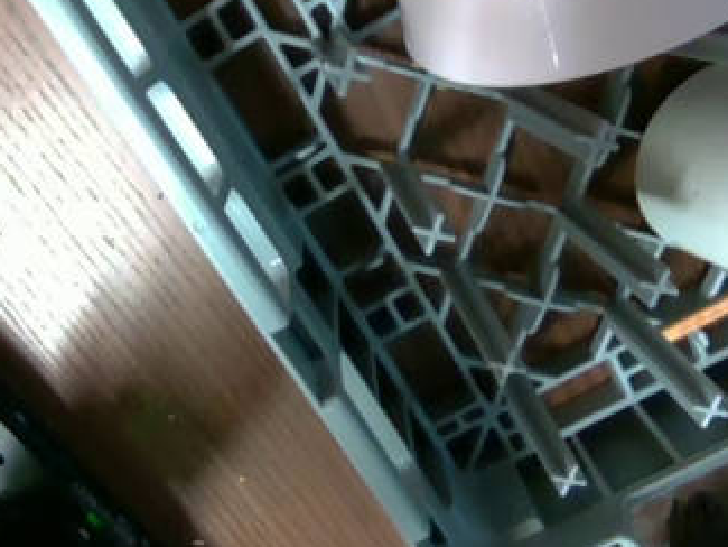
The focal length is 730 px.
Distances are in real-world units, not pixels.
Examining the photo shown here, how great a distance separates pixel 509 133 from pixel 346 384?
120 mm

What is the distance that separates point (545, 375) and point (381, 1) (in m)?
0.176

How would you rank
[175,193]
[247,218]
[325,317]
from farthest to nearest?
[325,317] > [247,218] > [175,193]

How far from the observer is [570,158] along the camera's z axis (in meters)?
0.303

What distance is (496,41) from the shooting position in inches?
7.03

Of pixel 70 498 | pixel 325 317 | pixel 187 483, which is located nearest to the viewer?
pixel 325 317

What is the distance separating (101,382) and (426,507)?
0.529ft

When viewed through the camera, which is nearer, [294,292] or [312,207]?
[294,292]

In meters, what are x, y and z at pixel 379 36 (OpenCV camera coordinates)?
(0.005, -0.088, 0.272)

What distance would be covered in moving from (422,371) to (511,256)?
0.064 m

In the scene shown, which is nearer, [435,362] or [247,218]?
[247,218]

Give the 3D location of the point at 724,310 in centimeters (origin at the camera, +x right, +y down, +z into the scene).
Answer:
(15.3, 1.6, 32.0)

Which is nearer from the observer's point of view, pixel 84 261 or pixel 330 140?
pixel 330 140

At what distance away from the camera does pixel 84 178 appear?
0.965 feet

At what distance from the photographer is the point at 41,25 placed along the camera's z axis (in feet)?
0.889

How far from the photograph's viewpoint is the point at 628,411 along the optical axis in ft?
1.124

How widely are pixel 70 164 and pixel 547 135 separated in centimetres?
18.6

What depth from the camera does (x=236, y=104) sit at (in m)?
0.277

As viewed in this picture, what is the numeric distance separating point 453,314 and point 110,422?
16.8 centimetres

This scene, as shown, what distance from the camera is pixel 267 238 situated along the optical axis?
0.239 meters

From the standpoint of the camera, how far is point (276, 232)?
0.829ft

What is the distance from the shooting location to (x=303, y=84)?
0.273 metres

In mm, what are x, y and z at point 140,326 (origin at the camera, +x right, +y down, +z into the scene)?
(-101, 24, 320)
